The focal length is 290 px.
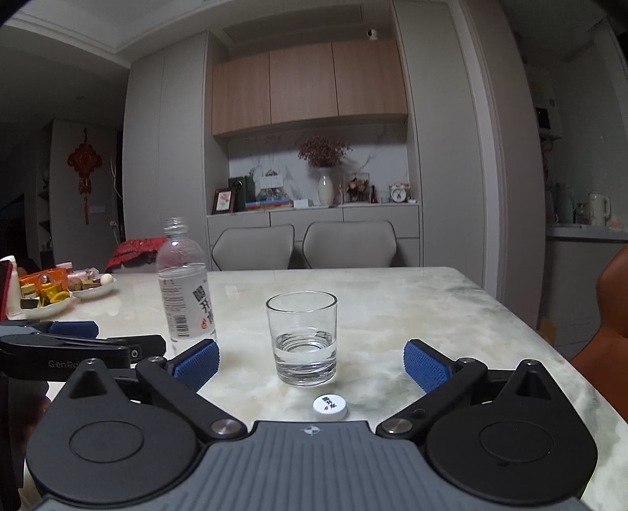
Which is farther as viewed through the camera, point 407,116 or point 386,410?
point 407,116

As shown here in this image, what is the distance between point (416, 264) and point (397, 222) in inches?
9.91

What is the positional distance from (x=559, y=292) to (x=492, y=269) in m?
0.530

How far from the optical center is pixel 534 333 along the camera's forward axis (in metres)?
0.319

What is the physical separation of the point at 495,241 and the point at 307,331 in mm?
1409

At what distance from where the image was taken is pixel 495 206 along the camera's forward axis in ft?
4.118

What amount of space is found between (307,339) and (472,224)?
1486 mm

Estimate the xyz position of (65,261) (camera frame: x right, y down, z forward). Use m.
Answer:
(-2.652, -0.119, 2.302)

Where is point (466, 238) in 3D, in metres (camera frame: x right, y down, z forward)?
(0.844, -0.184, 1.447)

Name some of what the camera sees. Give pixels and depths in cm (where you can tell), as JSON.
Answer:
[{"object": "clear glass", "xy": [302, 339]}, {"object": "white cap", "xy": [329, 406], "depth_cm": 22.4}]

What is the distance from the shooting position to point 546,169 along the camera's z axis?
150.0 centimetres

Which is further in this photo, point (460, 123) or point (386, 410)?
point (460, 123)

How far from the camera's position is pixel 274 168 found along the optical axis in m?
1.915

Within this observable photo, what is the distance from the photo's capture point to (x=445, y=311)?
17.78 inches

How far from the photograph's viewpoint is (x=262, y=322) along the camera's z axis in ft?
1.546

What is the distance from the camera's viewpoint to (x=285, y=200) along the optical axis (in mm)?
1793

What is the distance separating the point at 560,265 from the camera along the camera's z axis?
1240 mm

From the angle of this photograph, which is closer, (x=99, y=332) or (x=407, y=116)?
(x=99, y=332)
